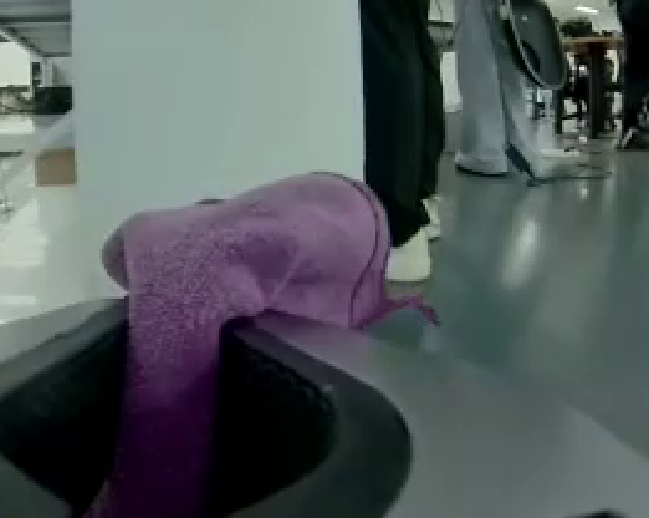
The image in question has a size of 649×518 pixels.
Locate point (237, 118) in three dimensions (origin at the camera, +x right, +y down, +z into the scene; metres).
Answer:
(-0.063, -0.105, 0.270)

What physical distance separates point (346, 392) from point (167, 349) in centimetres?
4.4

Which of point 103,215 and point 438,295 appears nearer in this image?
point 103,215

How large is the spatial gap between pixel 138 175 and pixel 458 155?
1837 mm

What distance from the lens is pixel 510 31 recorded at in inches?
58.19

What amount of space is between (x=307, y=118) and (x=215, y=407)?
25.2cm

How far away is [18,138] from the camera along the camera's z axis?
37.8cm

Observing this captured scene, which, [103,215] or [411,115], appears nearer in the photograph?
[103,215]

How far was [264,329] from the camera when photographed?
0.096 meters

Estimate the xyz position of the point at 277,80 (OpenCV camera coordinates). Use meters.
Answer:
(-0.031, -0.138, 0.276)

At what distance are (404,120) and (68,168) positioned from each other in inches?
77.27

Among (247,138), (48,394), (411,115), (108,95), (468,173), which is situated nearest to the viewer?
(48,394)

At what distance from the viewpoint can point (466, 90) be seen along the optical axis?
66.07 inches

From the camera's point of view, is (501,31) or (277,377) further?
(501,31)

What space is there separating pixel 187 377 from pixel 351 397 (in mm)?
43

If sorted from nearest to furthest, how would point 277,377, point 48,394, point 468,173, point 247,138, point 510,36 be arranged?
1. point 48,394
2. point 277,377
3. point 247,138
4. point 510,36
5. point 468,173

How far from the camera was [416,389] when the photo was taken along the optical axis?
0.263 ft

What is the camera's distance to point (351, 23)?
0.293 metres

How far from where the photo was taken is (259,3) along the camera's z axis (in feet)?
0.807

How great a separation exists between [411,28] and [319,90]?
0.427 m

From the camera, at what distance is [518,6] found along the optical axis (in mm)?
1441

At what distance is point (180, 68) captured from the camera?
233 mm

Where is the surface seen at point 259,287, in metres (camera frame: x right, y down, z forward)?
(-0.016, 0.008, 0.101)
